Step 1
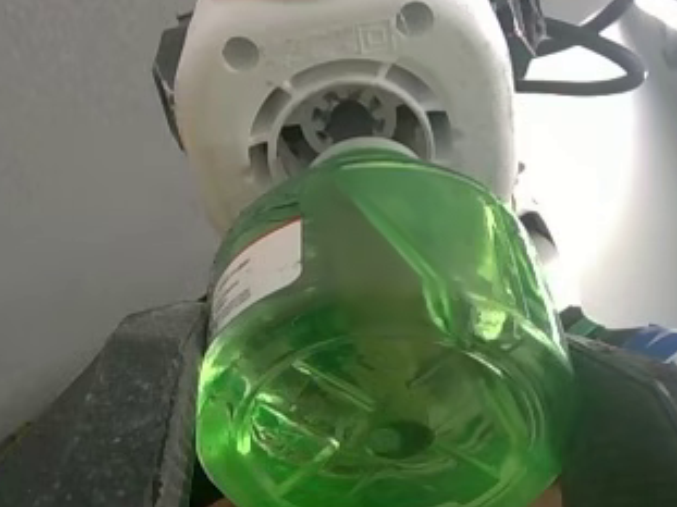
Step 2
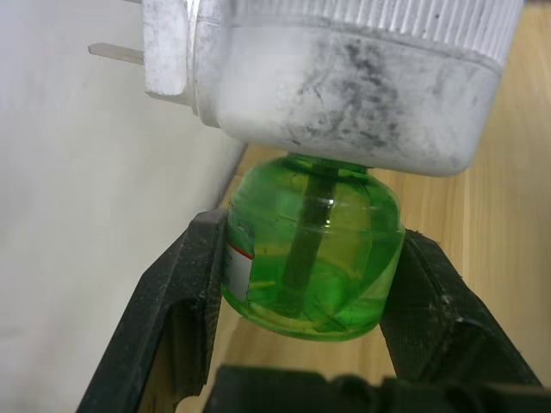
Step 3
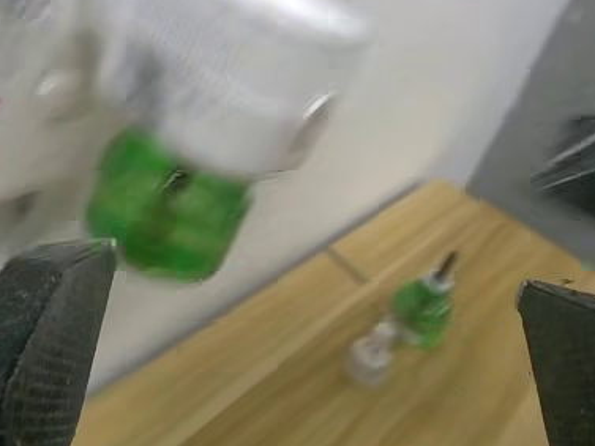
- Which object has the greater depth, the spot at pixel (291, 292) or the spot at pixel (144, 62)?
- The spot at pixel (291, 292)
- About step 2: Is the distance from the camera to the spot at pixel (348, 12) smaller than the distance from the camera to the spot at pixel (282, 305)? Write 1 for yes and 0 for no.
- 1
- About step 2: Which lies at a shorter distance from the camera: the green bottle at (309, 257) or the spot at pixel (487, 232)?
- The green bottle at (309, 257)
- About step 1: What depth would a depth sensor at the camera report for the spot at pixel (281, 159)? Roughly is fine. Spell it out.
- Thirteen centimetres
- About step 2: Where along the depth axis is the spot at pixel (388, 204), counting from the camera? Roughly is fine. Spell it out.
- Seven centimetres
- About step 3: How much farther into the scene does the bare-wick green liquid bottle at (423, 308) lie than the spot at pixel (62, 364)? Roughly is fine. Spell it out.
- Thirty-eight centimetres
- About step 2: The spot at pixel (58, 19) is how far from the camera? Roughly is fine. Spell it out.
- Seventeen centimetres
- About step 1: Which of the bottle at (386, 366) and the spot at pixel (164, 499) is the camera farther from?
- The bottle at (386, 366)
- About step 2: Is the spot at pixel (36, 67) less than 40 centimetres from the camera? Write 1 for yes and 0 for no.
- 1
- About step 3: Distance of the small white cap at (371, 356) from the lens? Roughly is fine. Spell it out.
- Forty-one centimetres
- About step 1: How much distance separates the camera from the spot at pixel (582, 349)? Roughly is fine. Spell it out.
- Nine centimetres
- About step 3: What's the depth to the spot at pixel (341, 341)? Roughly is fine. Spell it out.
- Forty-one centimetres
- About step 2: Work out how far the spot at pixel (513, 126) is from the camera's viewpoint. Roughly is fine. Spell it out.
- Twenty-seven centimetres
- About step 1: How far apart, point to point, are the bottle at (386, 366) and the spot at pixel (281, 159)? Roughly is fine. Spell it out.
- Five centimetres
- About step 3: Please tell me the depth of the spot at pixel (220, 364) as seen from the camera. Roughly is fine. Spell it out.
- Thirty-eight centimetres
